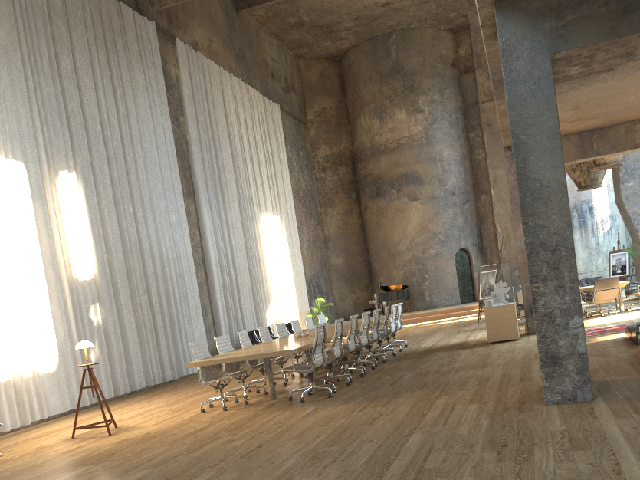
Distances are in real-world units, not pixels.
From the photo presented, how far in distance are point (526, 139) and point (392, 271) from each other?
22145 mm

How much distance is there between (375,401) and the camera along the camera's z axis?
816cm

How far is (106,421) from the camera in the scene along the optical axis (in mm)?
8715

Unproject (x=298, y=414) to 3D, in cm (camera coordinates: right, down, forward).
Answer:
(-27, 212, 805)

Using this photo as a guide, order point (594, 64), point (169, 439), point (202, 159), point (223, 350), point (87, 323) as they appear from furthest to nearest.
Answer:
point (202, 159) > point (87, 323) > point (223, 350) > point (169, 439) > point (594, 64)

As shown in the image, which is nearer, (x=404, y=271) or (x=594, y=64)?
(x=594, y=64)

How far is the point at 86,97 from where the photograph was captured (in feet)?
46.7

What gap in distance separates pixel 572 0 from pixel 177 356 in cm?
1165

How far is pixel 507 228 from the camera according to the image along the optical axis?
20.7 metres

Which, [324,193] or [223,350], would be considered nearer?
[223,350]

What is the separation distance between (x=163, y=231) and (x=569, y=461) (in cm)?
1297

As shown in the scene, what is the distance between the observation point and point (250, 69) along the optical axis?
954 inches

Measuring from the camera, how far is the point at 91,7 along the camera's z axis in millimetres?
15106

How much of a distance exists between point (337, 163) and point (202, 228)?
42.1 ft

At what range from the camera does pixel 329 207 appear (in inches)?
1166

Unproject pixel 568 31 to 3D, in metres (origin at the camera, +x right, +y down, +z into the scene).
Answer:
(2.27, -1.88, 6.50)

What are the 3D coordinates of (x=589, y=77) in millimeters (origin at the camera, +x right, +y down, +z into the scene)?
(3766, -2234, 9835)

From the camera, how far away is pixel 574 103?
1125 cm

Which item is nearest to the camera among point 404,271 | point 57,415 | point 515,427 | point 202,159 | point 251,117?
point 515,427

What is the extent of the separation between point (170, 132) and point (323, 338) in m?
9.68

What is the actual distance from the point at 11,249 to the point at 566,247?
8.81m

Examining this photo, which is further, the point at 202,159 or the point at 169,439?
the point at 202,159

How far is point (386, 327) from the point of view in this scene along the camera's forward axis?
1392 cm
